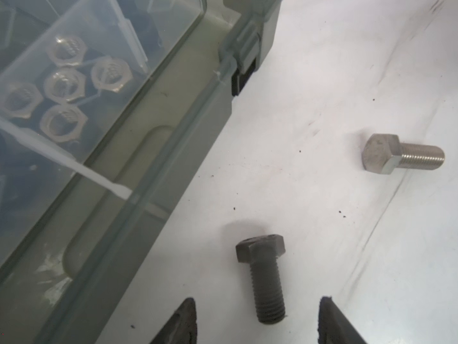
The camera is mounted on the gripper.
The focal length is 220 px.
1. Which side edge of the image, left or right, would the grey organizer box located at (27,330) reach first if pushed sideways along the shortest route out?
left
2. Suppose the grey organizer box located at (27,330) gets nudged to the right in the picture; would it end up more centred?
yes
